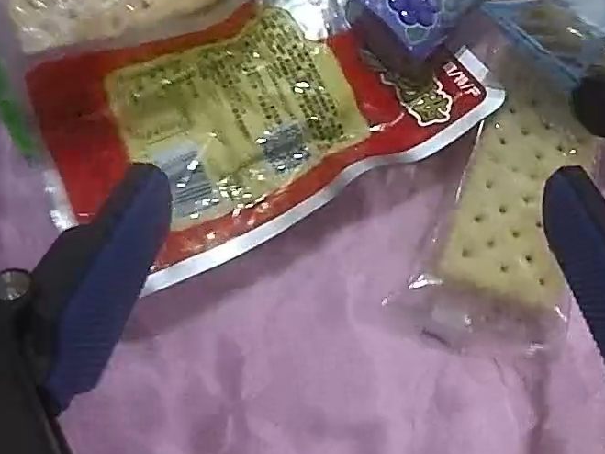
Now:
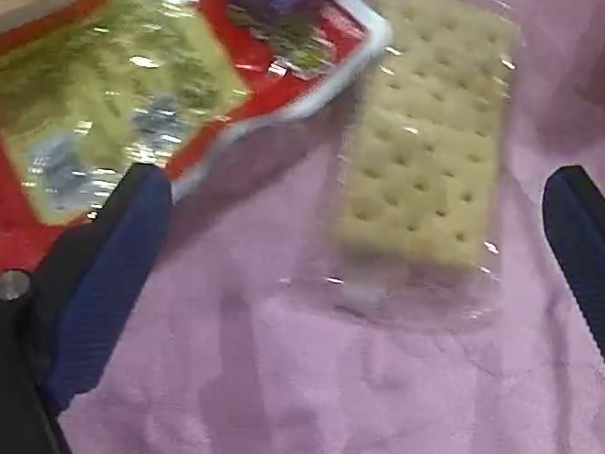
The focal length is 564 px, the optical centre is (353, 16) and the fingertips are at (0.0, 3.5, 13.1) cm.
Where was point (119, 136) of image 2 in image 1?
[245, 155]
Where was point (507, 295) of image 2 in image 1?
[572, 335]
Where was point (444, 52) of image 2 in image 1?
[547, 117]
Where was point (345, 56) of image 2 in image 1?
[461, 110]
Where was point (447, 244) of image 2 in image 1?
[530, 285]
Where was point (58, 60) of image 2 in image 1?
[190, 75]
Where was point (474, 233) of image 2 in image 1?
[553, 279]
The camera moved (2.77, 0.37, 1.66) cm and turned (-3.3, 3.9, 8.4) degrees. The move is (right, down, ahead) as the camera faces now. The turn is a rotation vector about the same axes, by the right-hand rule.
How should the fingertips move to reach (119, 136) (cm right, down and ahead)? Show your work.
Match in image 1: (245, 155)
Lens distortion: too large to triangulate
Estimated depth ≈ 14.4 cm
Right of the camera ≈ -6.5 cm
Down from the camera ≈ 3.3 cm
Offset = (right, down, depth) − fingertips = (-6.5, 3.3, 14.4) − (0.0, 3.5, 13.1) = (-6.5, -0.2, 1.3) cm
Is that point where the fingertips would close? no
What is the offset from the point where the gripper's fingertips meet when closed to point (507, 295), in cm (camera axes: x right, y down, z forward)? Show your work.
Match in image 1: (572, 335)
Lens distortion: too large to triangulate
Estimated depth ≈ 14.3 cm
Right of the camera ≈ 4.4 cm
Down from the camera ≈ 8.0 cm
Offset = (right, down, depth) − fingertips = (4.4, 8.0, 14.3) − (0.0, 3.5, 13.1) = (4.4, 4.5, 1.2) cm
Is that point where the fingertips would close? no
